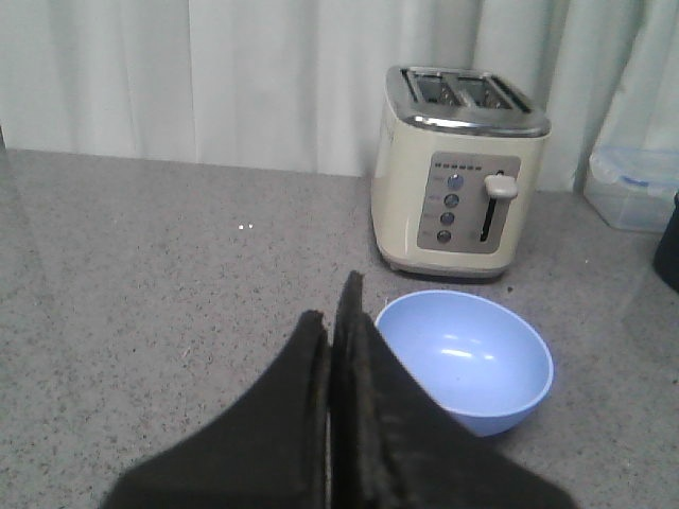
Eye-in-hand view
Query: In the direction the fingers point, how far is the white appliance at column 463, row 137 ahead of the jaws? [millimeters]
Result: 372 mm
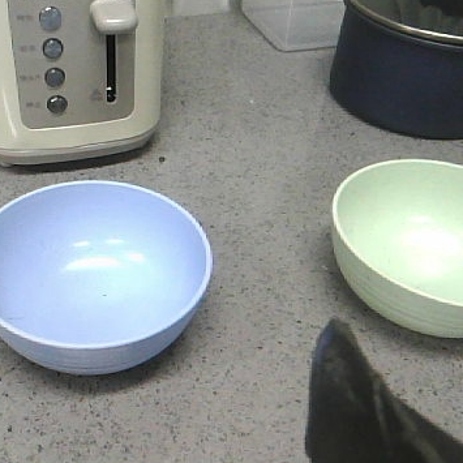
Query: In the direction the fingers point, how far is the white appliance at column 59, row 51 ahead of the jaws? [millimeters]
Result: 353 mm
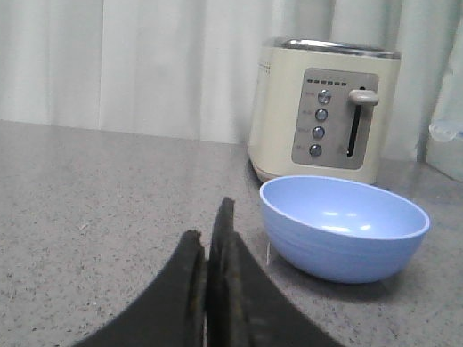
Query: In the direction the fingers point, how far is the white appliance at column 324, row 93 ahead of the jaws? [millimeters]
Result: 384 mm
